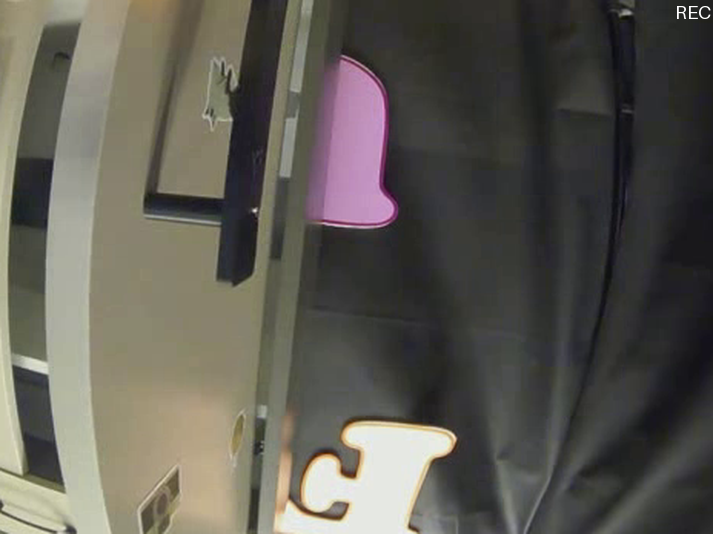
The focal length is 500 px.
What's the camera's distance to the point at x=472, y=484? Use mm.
743
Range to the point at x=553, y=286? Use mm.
665
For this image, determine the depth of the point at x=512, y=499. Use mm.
738
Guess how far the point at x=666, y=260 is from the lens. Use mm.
521
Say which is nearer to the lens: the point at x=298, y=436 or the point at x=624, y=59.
point at x=624, y=59
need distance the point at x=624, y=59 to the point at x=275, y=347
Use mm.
640
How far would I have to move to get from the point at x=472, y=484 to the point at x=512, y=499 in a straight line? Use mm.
87
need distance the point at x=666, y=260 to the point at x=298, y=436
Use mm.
587
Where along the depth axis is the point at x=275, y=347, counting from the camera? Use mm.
366
